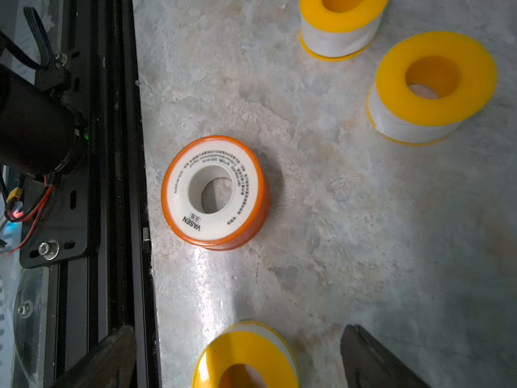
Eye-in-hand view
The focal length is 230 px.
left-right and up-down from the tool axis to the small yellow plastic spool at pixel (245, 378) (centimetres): right 1; down 6
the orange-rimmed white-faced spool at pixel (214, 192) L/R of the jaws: left
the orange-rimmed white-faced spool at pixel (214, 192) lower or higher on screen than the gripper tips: higher
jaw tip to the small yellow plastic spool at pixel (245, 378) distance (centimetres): 6
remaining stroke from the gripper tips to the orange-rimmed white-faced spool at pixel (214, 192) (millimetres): 102
